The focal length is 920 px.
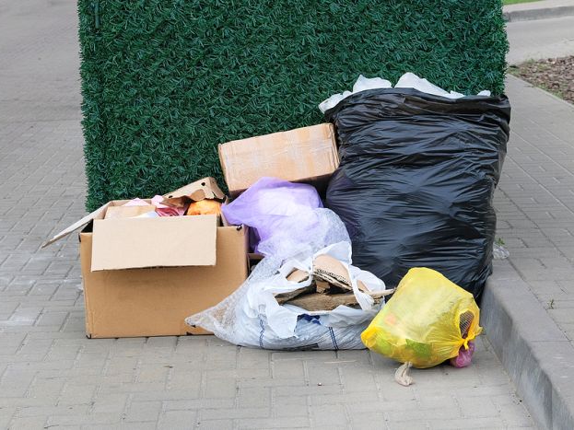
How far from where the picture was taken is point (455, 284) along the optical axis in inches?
180

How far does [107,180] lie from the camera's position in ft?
18.3

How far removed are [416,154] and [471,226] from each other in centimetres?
46

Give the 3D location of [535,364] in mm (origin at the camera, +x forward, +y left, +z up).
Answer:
(3761, -1022, -613)

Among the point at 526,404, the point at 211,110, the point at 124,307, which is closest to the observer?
the point at 526,404

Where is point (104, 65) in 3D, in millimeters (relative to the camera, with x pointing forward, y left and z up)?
(5356, 1060, 868)

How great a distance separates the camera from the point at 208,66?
211 inches

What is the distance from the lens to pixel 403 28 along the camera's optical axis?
210 inches

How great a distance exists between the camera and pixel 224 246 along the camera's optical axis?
4.59 metres

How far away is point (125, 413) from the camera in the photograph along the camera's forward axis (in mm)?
3881

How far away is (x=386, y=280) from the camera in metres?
4.63

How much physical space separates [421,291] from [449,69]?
175 cm

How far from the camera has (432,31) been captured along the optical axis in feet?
17.5

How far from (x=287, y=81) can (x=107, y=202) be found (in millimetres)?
1328

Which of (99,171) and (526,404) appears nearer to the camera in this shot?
(526,404)

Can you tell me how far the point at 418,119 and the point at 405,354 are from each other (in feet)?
4.46

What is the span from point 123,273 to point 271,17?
1761 mm

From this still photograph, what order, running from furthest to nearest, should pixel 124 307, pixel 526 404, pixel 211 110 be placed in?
pixel 211 110
pixel 124 307
pixel 526 404

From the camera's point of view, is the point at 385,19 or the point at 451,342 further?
the point at 385,19

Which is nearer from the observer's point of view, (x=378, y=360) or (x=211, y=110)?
(x=378, y=360)

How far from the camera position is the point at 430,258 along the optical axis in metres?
4.60

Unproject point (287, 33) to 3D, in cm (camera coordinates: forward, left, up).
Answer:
(532, 0, 105)

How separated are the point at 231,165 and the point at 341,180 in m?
0.65
